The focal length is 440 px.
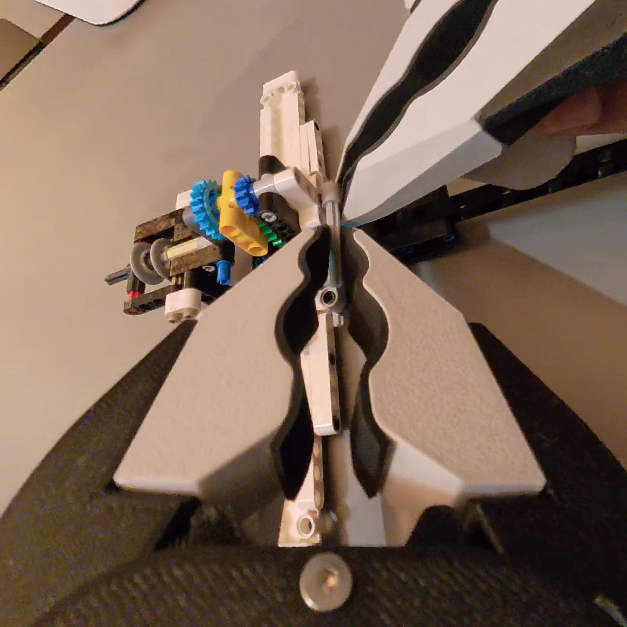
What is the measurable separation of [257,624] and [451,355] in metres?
0.056

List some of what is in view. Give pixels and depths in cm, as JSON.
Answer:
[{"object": "white beam", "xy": [322, 377], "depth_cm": 16.9}]

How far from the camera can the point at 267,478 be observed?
2.81 inches

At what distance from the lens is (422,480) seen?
6.8 cm

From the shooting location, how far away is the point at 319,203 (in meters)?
0.153

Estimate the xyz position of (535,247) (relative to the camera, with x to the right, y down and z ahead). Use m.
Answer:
(0.087, -0.027, 0.165)

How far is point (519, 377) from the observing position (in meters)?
0.082

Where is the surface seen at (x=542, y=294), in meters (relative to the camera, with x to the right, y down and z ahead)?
(0.086, -0.008, 0.158)

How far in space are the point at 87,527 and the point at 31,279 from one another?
247 mm

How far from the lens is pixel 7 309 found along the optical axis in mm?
263

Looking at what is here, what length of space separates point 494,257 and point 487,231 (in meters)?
0.012

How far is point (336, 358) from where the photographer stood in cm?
18.0

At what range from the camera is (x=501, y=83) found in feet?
0.320

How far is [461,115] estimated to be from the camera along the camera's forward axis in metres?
0.106
